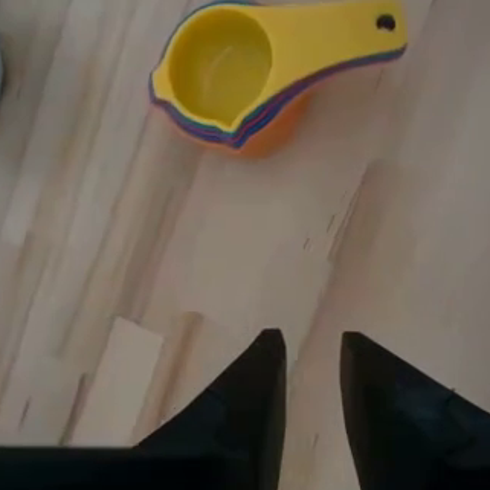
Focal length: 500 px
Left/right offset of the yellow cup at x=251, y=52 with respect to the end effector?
Probably 0.026 meters to the left.
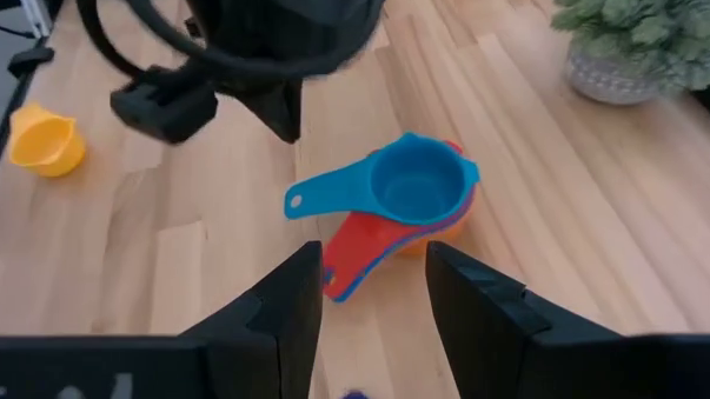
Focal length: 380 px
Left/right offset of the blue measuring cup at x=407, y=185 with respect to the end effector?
Probably 0.041 meters to the right.
